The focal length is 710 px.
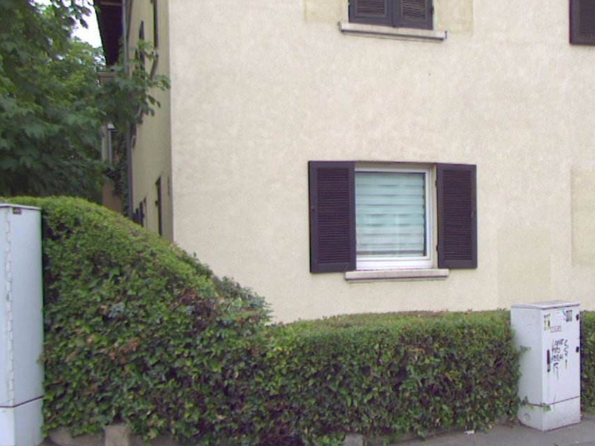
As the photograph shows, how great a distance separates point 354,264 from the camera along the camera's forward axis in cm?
860

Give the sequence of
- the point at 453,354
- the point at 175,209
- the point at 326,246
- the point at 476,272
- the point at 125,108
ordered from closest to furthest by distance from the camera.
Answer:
the point at 453,354, the point at 125,108, the point at 175,209, the point at 326,246, the point at 476,272

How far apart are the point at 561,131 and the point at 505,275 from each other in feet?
6.73

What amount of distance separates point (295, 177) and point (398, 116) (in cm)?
156

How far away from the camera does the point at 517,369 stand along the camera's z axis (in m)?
5.97

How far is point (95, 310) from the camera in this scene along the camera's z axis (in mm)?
4969

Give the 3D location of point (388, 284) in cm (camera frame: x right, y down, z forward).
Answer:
(114, 74, 875)

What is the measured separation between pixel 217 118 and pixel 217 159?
1.51ft

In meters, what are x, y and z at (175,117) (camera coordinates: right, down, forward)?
(-1.38, -1.15, 8.18)

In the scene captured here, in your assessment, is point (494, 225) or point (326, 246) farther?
point (494, 225)

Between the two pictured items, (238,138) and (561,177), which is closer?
(238,138)

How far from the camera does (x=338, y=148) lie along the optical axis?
867 centimetres

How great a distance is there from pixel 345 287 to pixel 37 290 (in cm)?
413

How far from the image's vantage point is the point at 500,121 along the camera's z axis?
923 cm

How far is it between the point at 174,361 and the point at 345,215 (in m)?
4.20

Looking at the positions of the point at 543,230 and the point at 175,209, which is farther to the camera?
the point at 543,230

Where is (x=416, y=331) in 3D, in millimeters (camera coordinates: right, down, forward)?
(896, 780, 5219)

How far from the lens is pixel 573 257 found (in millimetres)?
9504

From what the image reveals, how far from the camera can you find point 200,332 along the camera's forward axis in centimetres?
484

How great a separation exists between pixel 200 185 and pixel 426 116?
2996 mm

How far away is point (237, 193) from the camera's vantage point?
832 centimetres

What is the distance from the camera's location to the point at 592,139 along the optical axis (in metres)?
9.67

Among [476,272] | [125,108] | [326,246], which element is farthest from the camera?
[476,272]
